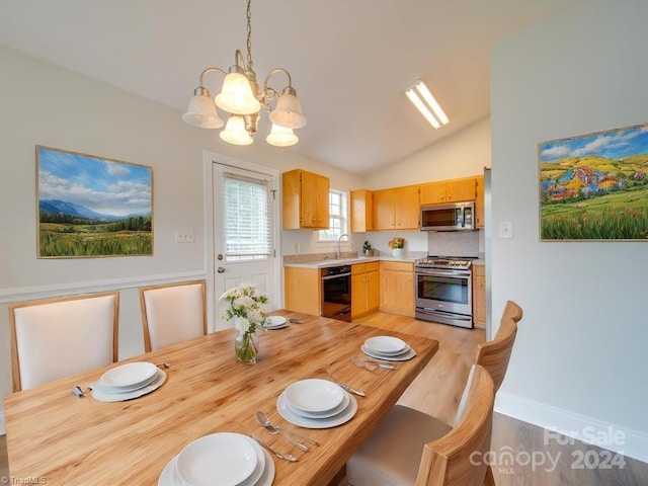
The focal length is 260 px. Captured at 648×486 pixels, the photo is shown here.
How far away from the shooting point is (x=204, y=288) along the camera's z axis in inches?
69.7

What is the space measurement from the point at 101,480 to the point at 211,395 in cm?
35

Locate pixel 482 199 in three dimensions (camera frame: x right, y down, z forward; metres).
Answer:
(2.29, -0.62, 3.82)

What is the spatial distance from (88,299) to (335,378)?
1328 millimetres

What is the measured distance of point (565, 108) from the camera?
1825 mm

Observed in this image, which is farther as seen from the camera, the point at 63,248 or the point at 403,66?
the point at 403,66

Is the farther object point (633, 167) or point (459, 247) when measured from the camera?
point (459, 247)

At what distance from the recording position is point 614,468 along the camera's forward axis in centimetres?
151

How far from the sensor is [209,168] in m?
2.80

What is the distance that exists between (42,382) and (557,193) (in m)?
3.10

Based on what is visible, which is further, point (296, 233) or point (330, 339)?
point (296, 233)

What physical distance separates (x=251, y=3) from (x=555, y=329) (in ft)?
9.84

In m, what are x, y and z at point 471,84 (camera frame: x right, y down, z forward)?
(1.64, -1.76, 2.94)

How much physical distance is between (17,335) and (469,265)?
4.17 meters

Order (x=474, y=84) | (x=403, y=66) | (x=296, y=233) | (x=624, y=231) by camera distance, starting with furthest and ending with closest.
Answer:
(x=296, y=233), (x=474, y=84), (x=403, y=66), (x=624, y=231)

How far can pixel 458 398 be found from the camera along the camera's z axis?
6.88ft

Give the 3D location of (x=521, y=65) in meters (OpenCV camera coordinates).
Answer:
(1.49, -1.33, 1.99)

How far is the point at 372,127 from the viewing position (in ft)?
11.5

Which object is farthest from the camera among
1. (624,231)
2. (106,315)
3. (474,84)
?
(474,84)

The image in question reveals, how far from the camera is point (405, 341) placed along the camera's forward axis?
1.38 m

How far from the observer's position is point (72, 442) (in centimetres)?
69

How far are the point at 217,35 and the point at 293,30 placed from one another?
544mm

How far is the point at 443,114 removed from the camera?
350cm
